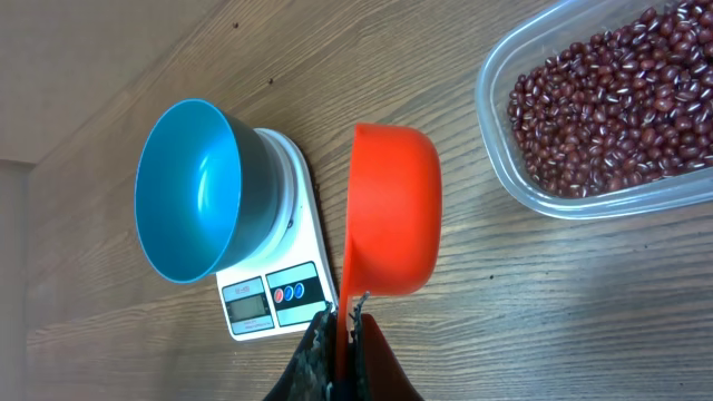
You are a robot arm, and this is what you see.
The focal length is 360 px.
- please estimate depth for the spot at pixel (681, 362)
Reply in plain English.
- 0.213 meters, roughly.
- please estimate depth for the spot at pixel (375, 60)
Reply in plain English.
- 0.347 meters, roughly.
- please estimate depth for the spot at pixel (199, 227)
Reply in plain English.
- 0.397 meters, roughly.
